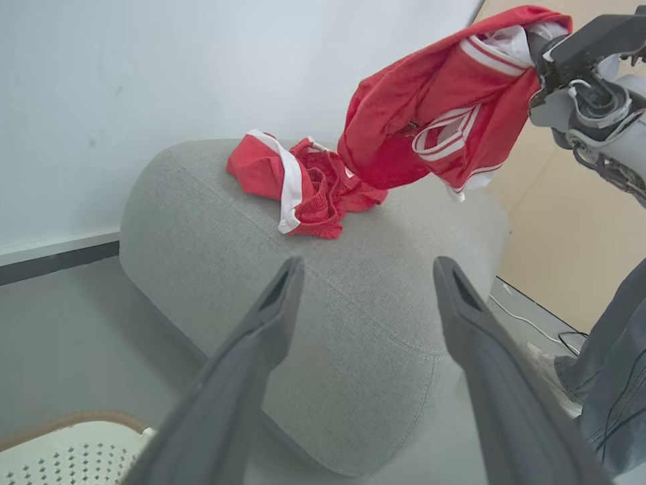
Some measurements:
> From this vantage point, how far off is the spot at pixel (564,267) (millimetres)?
About 1258mm
> Tell me the distance from the viewpoint to the spot at pixel (481,232). Report lengths in millimetres.
About 718mm
> What depth does the camera see the spot at pixel (352,72) at (millimetres)?
About 952mm
> Looking at this photo, would you say the spot at pixel (56,168) is nearer to the camera than the spot at pixel (406,411)? (Y/N)
N
> how far away is the spot at pixel (32,145) from the camera in this shot
Report lengths in millimetres.
About 500mm
> Please estimate how far the spot at pixel (352,72) lies from the spot at pixel (564,267). Report lengths in millimetres.
About 1162mm
> The spot at pixel (22,280) is how far from the camera (millimetres)?
About 587mm
